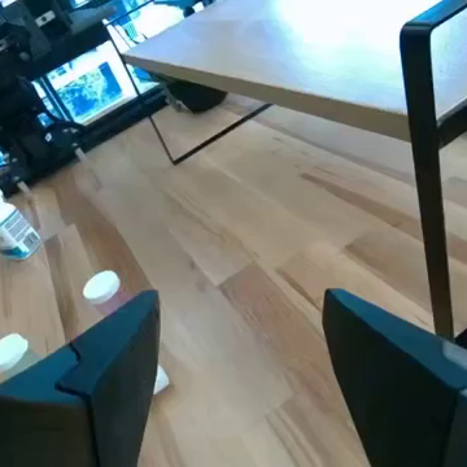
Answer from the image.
### How far forward is the cap @ [103, 284], measured from the fingertips along where the gripper points?
6.8 inches

### How far apart are the jaw tips and the white vial @ [1, 222]?
17.1 inches

